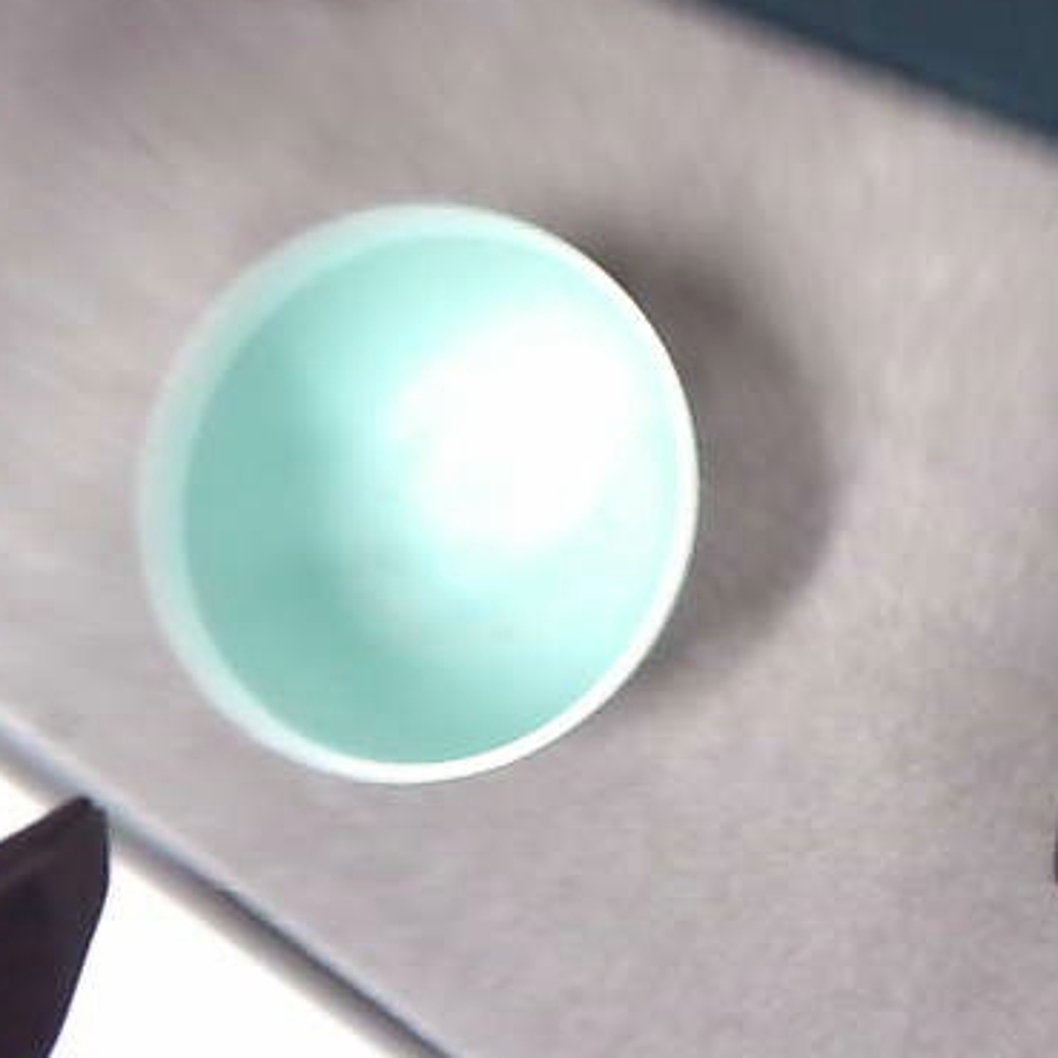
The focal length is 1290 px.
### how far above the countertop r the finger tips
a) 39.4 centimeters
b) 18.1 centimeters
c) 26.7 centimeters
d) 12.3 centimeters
b

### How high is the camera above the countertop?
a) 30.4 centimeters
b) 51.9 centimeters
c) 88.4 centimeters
a

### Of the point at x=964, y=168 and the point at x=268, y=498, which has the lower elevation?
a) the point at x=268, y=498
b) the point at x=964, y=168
b

